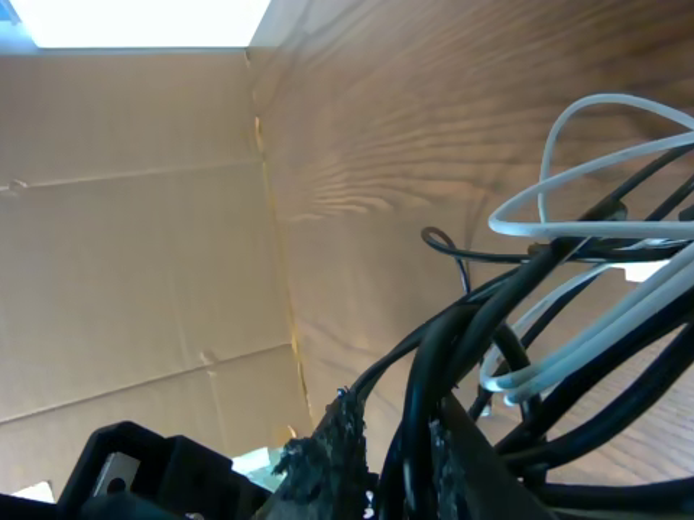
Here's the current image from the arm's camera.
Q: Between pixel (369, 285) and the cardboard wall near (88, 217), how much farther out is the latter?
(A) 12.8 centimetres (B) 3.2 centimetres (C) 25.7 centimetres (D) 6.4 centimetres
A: (C) 25.7 centimetres
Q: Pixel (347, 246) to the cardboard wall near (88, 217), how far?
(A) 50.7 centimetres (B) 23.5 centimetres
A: (A) 50.7 centimetres
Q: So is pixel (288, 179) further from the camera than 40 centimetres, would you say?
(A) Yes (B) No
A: (A) Yes
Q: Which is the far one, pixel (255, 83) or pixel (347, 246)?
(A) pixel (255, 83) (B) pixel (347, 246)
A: (A) pixel (255, 83)
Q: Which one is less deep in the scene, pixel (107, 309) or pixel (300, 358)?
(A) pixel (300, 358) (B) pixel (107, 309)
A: (B) pixel (107, 309)
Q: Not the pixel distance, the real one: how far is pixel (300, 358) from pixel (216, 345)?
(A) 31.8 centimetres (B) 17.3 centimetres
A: (B) 17.3 centimetres
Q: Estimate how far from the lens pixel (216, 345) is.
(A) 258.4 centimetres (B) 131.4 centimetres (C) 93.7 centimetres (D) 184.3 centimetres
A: (C) 93.7 centimetres
